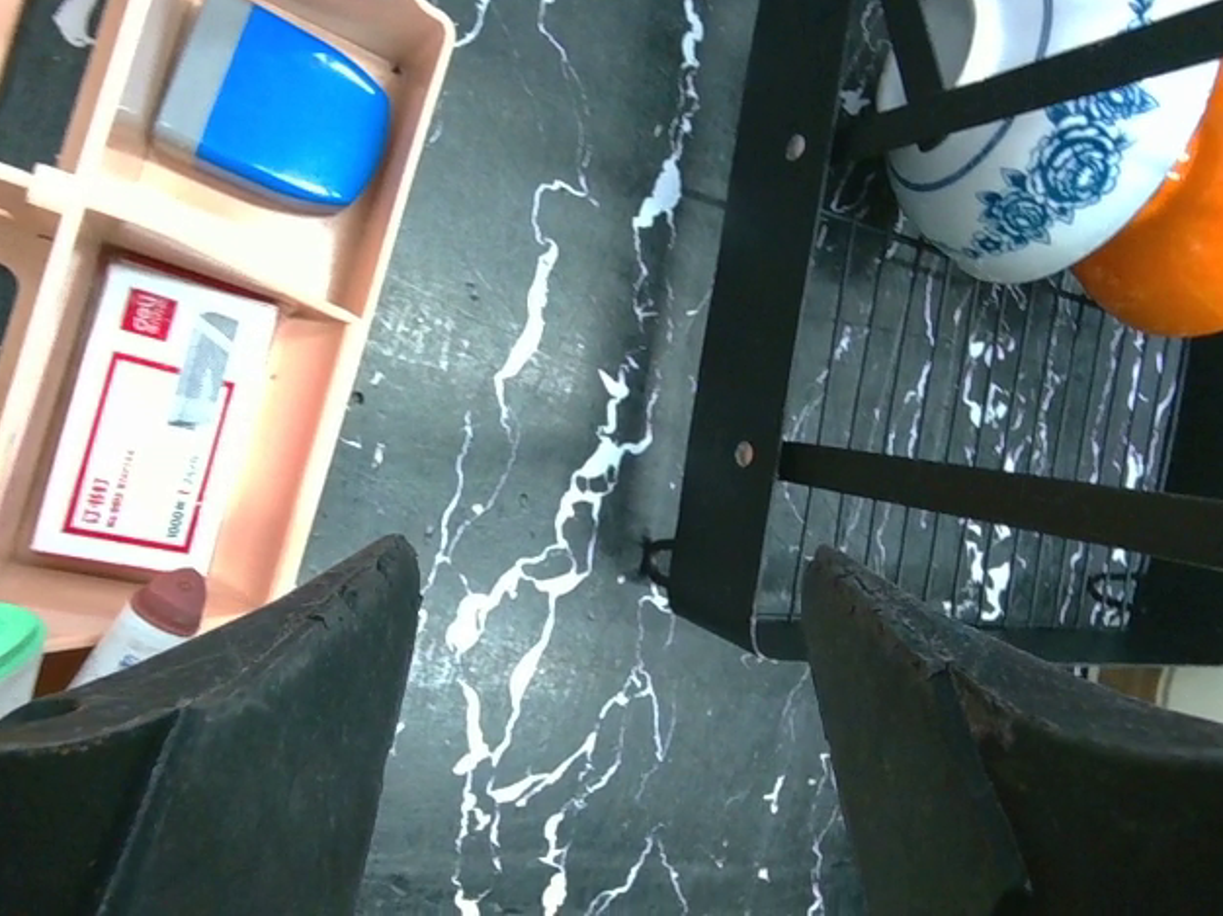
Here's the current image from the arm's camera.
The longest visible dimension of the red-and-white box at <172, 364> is 2.7 in.
